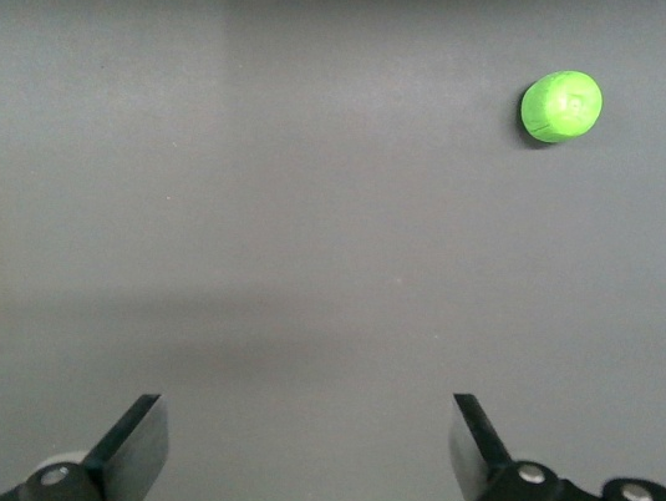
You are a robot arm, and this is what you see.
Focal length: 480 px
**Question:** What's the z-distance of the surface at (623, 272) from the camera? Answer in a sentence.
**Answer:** The estimated depth of the surface at (623, 272) from the camera is 58.7 cm.

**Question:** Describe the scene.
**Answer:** A small, bright green, rounded object sits on a mostly empty grey surface, toward the top right. Two dark gripper fingers with visible screws reach in from the bottom left and bottom right.

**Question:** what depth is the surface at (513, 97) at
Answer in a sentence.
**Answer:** The surface at (513, 97) lies at roughly 54.6 cm from the camera.

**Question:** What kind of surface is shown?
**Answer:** A plain, smooth grey surface.

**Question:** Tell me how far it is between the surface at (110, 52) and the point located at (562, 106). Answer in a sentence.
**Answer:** The point located at (562, 106) lies at a distance from the surface at (110, 52) of about 49.4 cm.

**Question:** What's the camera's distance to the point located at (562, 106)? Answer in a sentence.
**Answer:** Seen from the camera, the point located at (562, 106) lies at a depth of 48.6 cm.

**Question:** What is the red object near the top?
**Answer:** It's bright green, not red.

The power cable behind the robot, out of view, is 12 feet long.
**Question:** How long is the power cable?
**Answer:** The power cable is 12 feet long.

